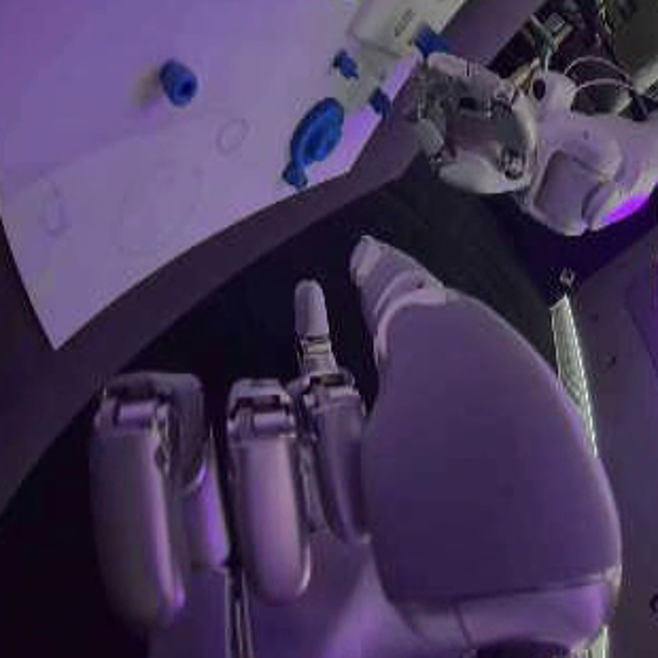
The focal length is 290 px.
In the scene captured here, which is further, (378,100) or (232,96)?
(378,100)

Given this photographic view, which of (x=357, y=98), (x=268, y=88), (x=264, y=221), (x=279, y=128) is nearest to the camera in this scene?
(x=268, y=88)

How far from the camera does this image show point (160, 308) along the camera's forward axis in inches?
10.47

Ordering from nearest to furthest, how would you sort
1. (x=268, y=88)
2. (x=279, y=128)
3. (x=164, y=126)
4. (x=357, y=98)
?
(x=164, y=126)
(x=268, y=88)
(x=279, y=128)
(x=357, y=98)

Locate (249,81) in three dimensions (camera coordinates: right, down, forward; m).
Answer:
(-0.054, -0.121, 0.153)

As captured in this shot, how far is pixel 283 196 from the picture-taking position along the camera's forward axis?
310 millimetres

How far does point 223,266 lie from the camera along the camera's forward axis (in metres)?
0.332

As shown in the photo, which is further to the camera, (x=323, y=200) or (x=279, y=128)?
(x=323, y=200)

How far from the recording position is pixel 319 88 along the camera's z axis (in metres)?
0.211

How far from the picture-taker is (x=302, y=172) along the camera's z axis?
27.4 centimetres

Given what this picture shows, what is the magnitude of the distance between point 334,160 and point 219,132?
0.209 m

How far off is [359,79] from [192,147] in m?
0.173

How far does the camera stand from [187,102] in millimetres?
103

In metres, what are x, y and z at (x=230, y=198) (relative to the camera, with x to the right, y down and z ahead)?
(-0.086, -0.089, 0.233)

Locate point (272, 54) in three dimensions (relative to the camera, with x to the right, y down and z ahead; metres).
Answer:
(-0.040, -0.134, 0.148)

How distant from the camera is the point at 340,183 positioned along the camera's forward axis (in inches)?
17.87

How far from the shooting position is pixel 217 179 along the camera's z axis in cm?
20.2

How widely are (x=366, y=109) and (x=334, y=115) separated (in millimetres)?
90

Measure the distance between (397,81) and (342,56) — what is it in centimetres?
14.2

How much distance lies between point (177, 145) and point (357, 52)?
159 mm

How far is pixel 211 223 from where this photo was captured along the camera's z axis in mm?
237

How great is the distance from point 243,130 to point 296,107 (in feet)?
0.171

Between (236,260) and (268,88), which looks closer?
(268,88)
